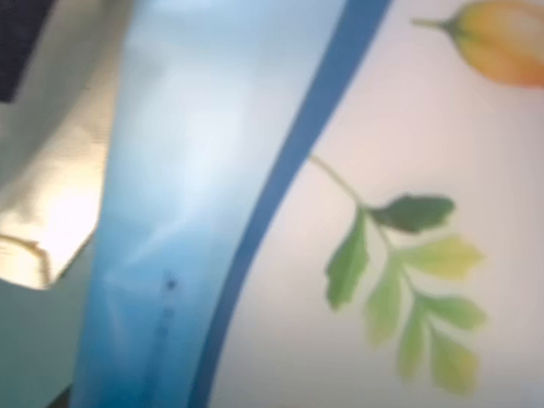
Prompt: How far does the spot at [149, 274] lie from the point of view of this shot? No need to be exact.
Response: Its depth is about 7 centimetres.

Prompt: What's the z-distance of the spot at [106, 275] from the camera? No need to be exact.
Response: Its depth is about 7 centimetres.

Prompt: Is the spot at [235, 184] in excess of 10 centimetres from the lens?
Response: no

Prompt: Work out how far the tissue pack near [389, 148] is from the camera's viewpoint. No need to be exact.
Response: That's 6 centimetres.

